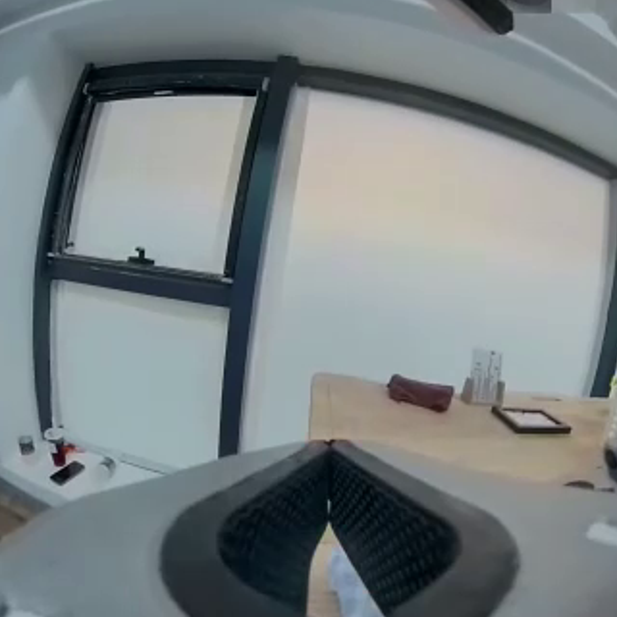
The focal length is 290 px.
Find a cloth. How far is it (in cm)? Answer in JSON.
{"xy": [402, 388], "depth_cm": 64.7}
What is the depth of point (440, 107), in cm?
96.8
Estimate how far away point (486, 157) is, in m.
1.044
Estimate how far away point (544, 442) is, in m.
0.470
